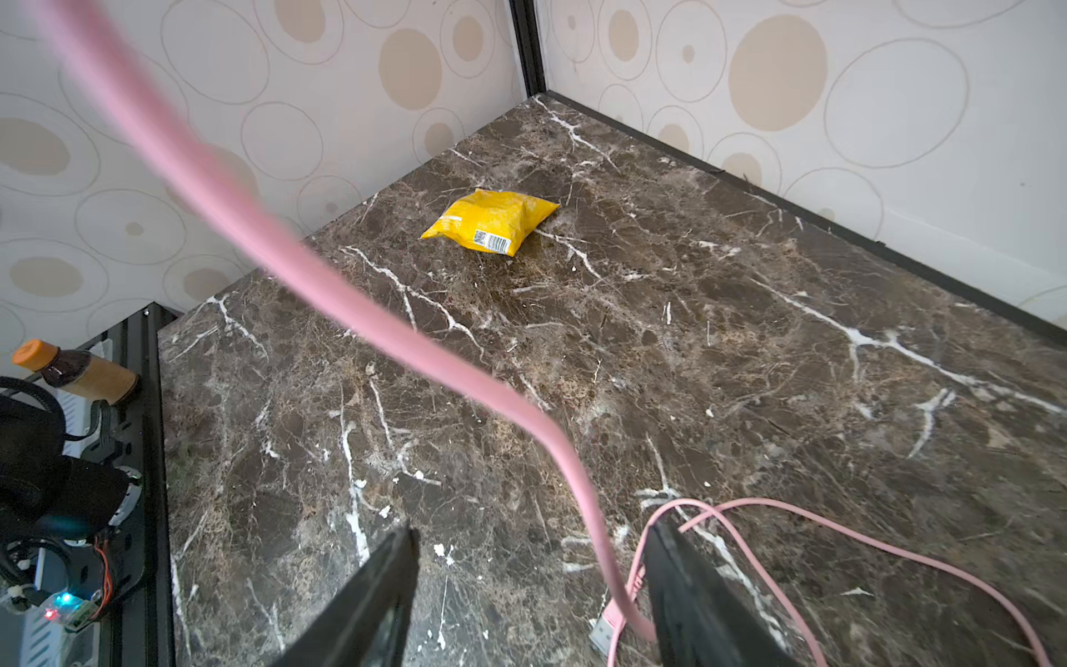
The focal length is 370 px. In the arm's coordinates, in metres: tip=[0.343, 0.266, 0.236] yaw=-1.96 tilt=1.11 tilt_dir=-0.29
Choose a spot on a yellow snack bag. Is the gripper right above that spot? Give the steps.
Yellow snack bag: pixel (487, 220)
Going straight down, the gripper lands at: (586, 593)
Offset right in the image ≈ -0.080 m
Offset up in the image ≈ 0.332 m
Image right, in the arm's axes = (cos(yaw), sin(yaw)) = (cos(-1.96), sin(-1.96)) = (-0.379, -0.925)
Image up, in the arm's axes = (-sin(yaw), cos(yaw)) = (0.925, -0.379)
Move = offset right × image right + offset up × image up = -0.080 × (-0.379, -0.925) + 0.332 × (0.925, -0.379) = (0.337, -0.052) m
Target = tip + move = (0.343, 0.266) + (0.337, -0.052) = (0.680, 0.214) m
Distance to move = √(0.337² + (-0.052)²) = 0.341 m
Lined up (within 0.02 m)? 0.341 ≥ 0.02, so no
